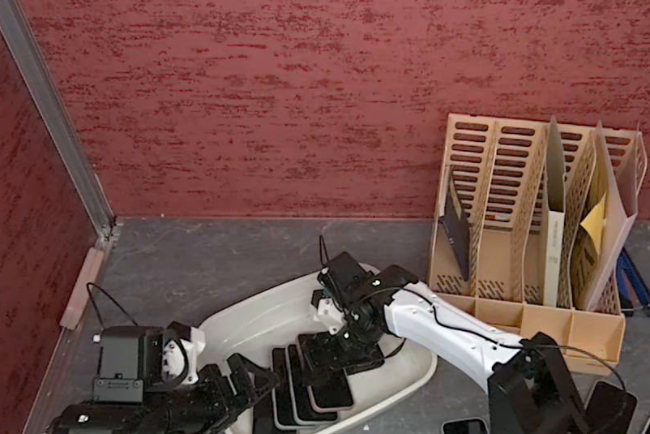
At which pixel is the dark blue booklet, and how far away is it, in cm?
(455, 221), 113.5 cm
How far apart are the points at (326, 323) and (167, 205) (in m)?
0.53
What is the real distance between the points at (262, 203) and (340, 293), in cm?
48.4
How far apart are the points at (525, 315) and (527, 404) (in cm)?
38.0
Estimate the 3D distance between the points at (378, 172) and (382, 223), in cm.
12.1
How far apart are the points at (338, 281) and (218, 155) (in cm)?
46.6
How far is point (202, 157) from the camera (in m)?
1.15
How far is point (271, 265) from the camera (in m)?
1.17
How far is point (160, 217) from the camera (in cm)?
126.5
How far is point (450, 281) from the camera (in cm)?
113.4
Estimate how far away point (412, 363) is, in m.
1.01
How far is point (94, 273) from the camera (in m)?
1.13
